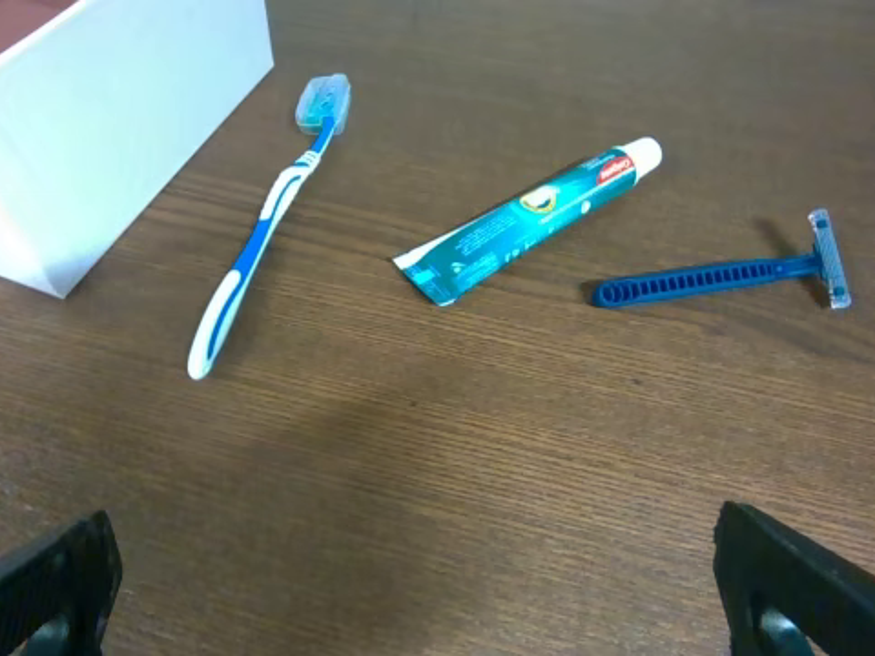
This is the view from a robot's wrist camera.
**Question:** Quick one: lateral offset from the jaws to the blue toothbrush seen at <323, 106>?
**Answer:** left: 1.7 in

**Question:** Quick one: lateral offset from the jaws to the blue razor seen at <668, 285>?
**Answer:** right: 4.5 in

**Question:** Quick one: lateral offset from the jaws to the toothpaste tube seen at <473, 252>?
**Answer:** right: 1.2 in

**Question:** remaining fingertip advance to the blue toothbrush seen at <323, 106>?
**Answer:** ~10.3 in

